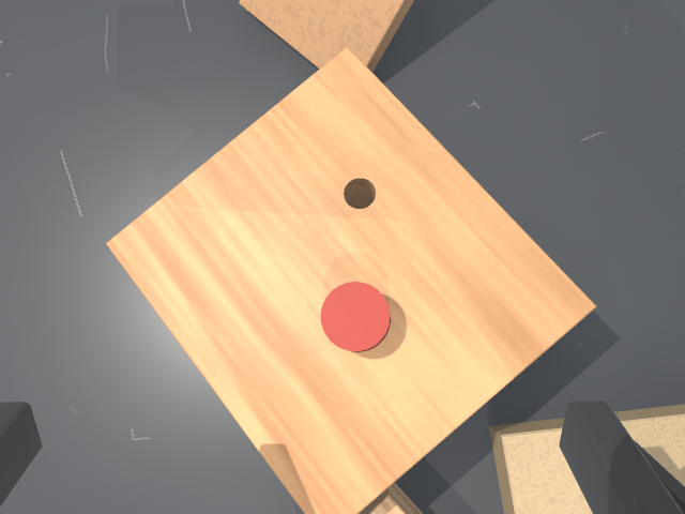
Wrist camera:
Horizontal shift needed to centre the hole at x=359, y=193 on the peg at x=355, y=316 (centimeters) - 4.7 cm
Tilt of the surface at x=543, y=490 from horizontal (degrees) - 0°
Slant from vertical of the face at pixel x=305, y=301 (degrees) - 90°
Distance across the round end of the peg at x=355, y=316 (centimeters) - 2.3 cm
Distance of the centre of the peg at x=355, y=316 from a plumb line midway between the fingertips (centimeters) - 2.8 cm
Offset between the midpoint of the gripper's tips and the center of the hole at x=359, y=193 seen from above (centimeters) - 7.5 cm
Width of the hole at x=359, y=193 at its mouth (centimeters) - 1.2 cm
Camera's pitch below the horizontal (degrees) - 78°
